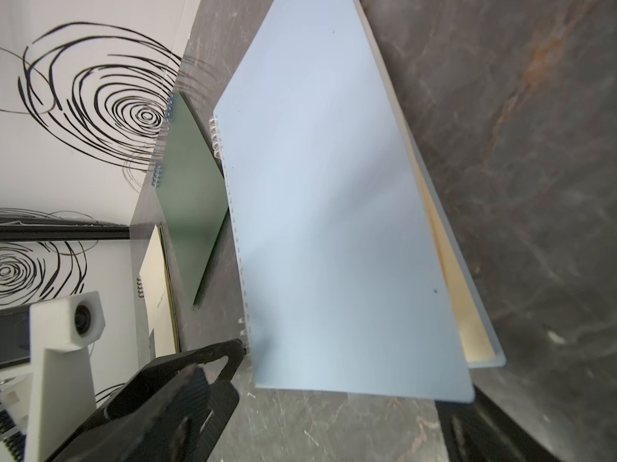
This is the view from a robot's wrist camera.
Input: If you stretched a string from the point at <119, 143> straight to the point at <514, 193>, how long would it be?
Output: Approx. 27.8 in.
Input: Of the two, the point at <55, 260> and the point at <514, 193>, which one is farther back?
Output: The point at <55, 260>.
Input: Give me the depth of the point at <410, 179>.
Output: Approx. 4.7 in.
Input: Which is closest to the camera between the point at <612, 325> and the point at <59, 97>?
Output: The point at <612, 325>.
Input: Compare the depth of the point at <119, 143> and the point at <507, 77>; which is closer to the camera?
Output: The point at <507, 77>.
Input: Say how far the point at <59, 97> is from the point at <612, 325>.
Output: Approx. 27.7 in.
